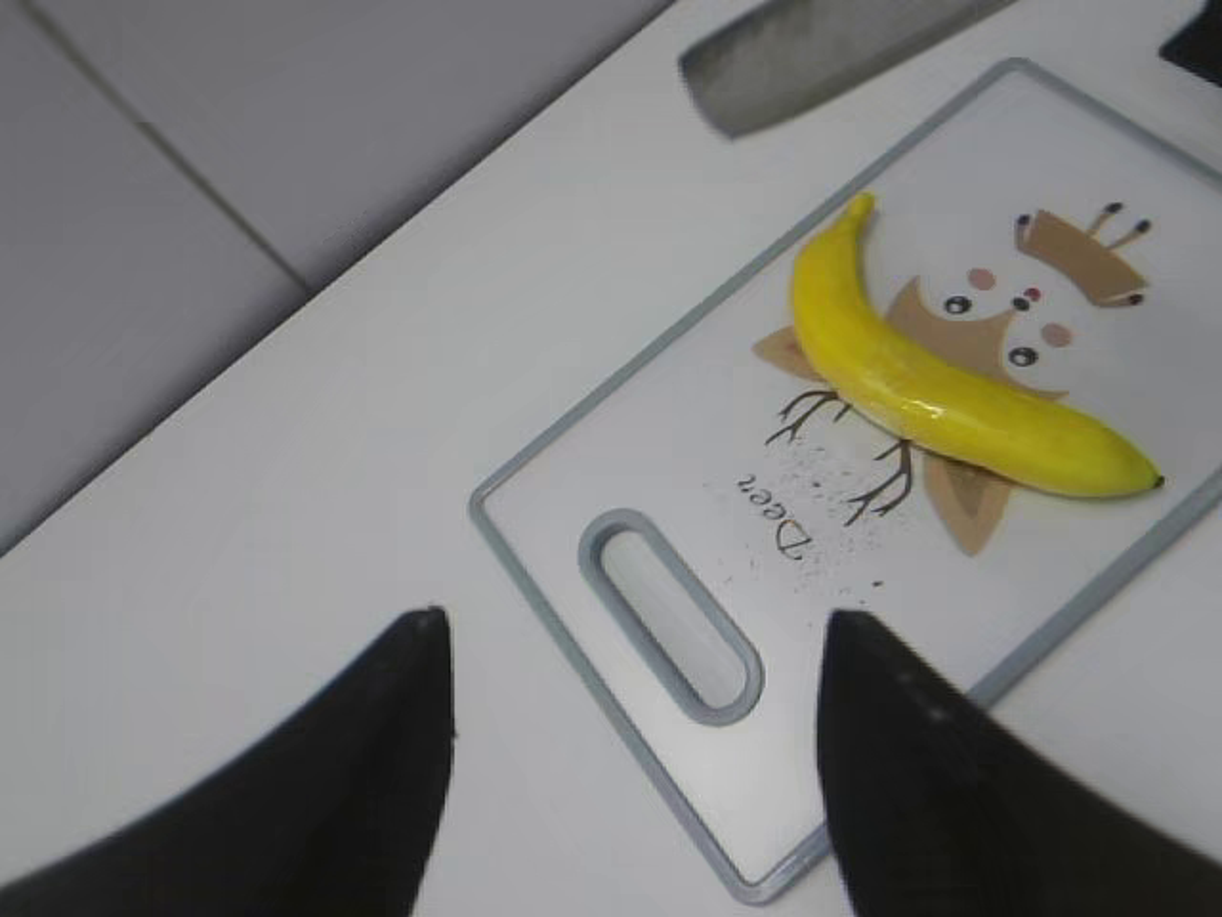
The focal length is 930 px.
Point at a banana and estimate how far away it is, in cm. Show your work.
Position in the image: (1041, 444)
Opposite edges: (805, 246), (1065, 494)
Apparent size = sqrt((1065 - 805)**2 + (494 - 246)**2) = 359 px
Real size ~ 15.8 cm
Depth = focal length * real size / apparent size = 930 * 15.8 / 359 = 40.9 cm
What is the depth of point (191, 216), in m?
0.500
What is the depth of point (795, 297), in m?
0.436
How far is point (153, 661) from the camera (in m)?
0.497
